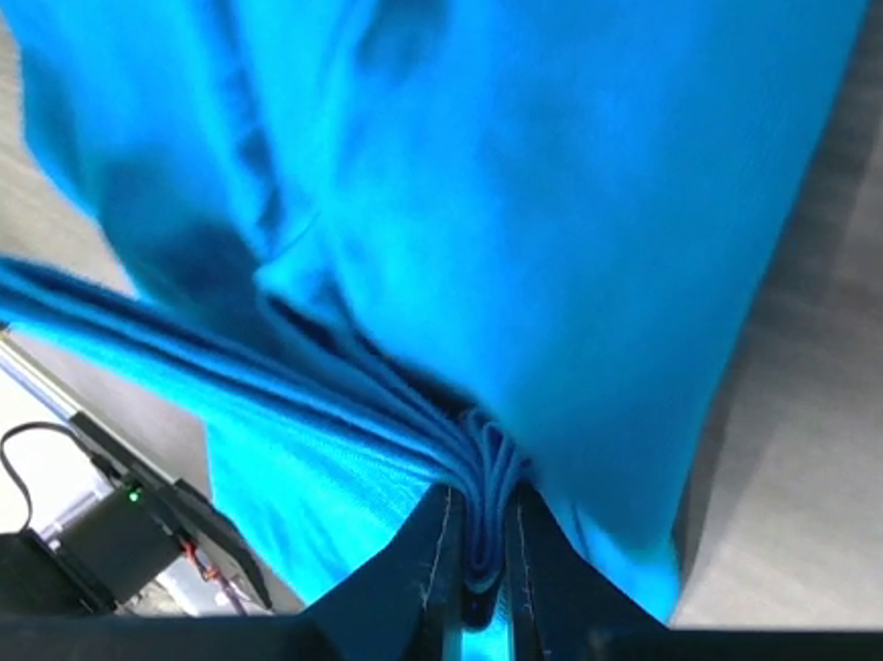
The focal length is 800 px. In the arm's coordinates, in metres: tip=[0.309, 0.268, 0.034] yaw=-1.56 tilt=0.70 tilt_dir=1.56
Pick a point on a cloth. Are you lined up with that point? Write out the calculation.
Cloth: pixel (421, 175)
Going straight down, the gripper lands at: (552, 435)
Gap right in the image ~ -0.015 m
Gap up in the image ~ 0.061 m
Image right, in the arm's axes = (cos(yaw), sin(yaw)) = (cos(-1.56), sin(-1.56)) = (0.011, -1.000)
Image up, in the arm's axes = (-sin(yaw), cos(yaw)) = (1.000, 0.011)
Move = gap right * image right + gap up * image up = -0.015 * (0.011, -1.000) + 0.061 * (1.000, 0.011) = (0.061, 0.016) m
Goal = tip + move = (0.309, 0.268) + (0.061, 0.016) = (0.370, 0.284) m
Length of the move = sqrt(0.061**2 + 0.016**2) = 0.063 m
Lined up (within 0.02 m)? 0.063 >= 0.02, so no
